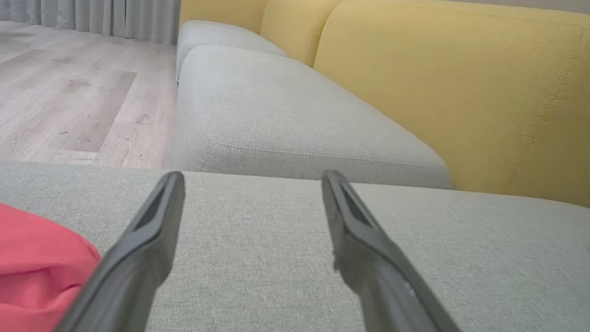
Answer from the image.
What's the depth of the point at (x=247, y=45) in this frame in cm?
170.0 cm.

What's the depth of the point at (x=52, y=227) in this frame in cm?
18.7 cm.

What's the depth of the point at (x=283, y=96) in this frame in cm?
84.2 cm.

What's the depth of the point at (x=307, y=76) in this frame in cm?
118.4 cm.

